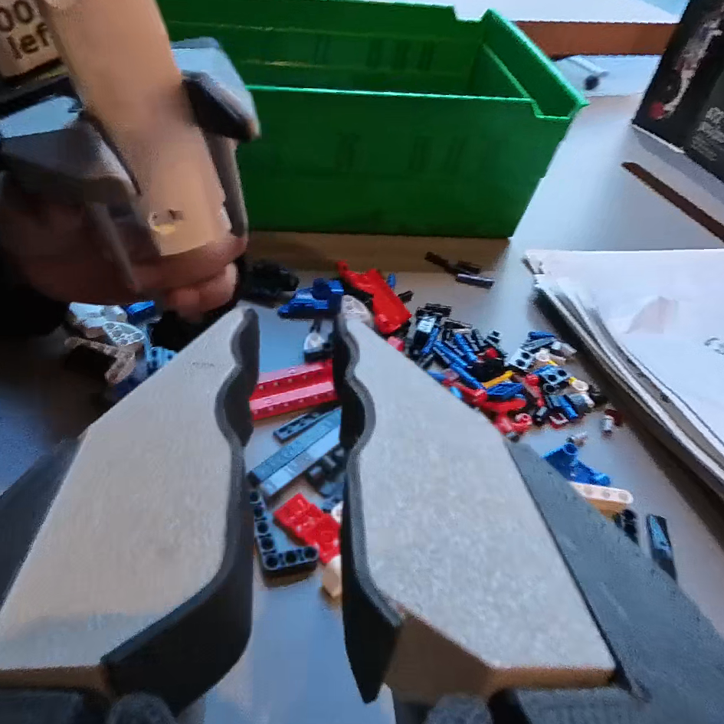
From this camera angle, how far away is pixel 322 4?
51.4cm

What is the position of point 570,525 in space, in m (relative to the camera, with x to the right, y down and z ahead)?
(0.027, 0.022, 0.084)

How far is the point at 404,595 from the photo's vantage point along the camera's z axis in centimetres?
7.2

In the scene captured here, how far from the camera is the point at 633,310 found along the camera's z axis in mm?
397

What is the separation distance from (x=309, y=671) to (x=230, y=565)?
0.570ft

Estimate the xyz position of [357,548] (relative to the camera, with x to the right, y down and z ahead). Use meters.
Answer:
(-0.001, 0.023, 0.077)

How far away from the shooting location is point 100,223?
18.3 cm

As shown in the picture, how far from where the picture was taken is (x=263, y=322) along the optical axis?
36.4 centimetres

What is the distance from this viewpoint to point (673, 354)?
1.202 ft

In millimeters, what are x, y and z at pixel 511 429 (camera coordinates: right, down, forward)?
(72, 34, 320)

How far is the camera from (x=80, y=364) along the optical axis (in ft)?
1.007

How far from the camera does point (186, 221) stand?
188mm

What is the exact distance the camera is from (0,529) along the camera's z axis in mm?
74
